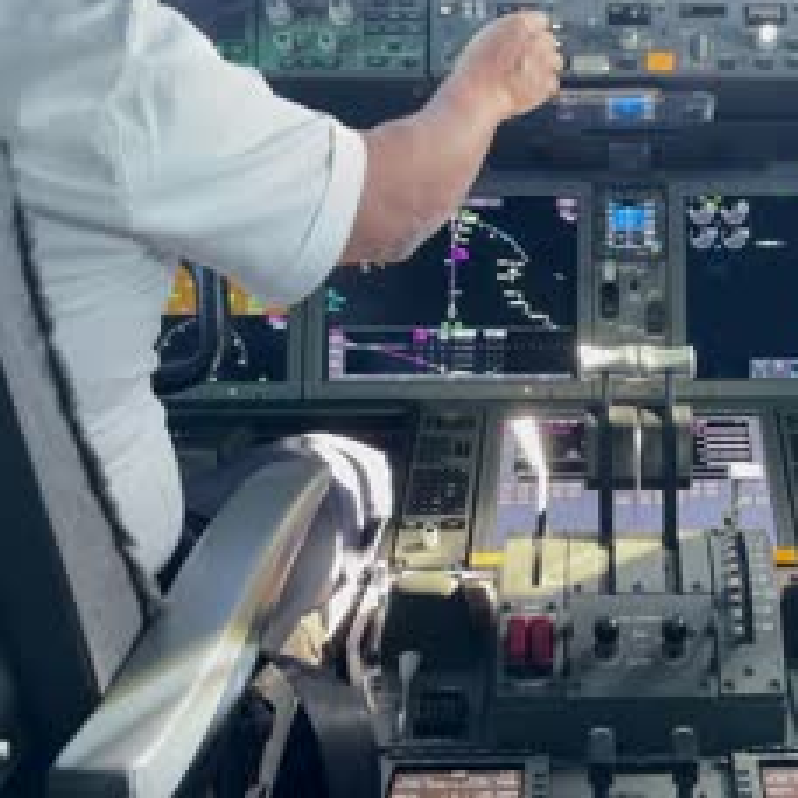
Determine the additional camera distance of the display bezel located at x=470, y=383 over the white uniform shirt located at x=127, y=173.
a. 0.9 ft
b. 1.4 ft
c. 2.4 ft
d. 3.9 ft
d
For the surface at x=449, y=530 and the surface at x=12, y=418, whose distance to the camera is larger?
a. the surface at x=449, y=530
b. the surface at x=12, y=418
a
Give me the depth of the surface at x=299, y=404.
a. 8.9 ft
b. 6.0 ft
a
